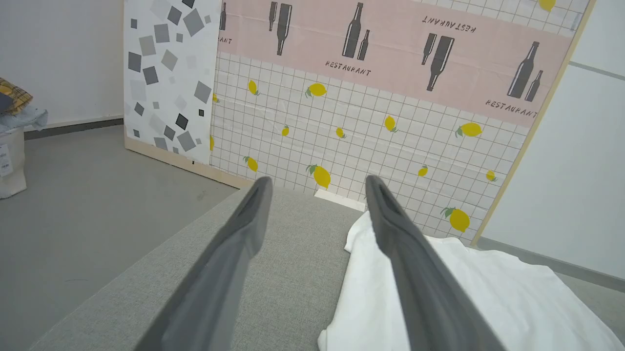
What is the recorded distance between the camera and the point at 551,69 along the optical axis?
75.2cm

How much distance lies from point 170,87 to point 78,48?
72.2cm

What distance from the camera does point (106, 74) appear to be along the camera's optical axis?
58.32 inches

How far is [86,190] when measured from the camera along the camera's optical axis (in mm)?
1007

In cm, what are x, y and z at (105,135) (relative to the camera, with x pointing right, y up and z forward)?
(-131.4, 20.1, 149.9)

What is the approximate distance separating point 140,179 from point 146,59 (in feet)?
1.926

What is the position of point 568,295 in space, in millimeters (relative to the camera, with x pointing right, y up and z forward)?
(449, -226, 387)

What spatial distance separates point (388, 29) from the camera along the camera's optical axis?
0.844 m

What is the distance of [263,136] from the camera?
110.4 centimetres

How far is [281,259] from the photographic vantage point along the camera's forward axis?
0.352 metres

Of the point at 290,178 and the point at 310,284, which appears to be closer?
the point at 310,284

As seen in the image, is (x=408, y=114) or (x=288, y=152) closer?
(x=408, y=114)

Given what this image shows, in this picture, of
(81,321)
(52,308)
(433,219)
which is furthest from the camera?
(433,219)

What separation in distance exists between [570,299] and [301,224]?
0.484 meters

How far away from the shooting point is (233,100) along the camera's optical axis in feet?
3.572

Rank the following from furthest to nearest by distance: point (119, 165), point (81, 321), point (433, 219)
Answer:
point (119, 165) → point (433, 219) → point (81, 321)

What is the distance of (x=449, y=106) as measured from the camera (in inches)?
34.10

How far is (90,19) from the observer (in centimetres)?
129.6

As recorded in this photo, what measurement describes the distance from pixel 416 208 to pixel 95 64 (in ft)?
6.449

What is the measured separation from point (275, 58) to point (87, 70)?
4.151ft

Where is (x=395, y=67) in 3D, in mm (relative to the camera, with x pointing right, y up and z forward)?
(309, 367, 876)

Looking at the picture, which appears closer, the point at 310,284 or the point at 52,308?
the point at 310,284

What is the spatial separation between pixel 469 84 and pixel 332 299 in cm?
87.9
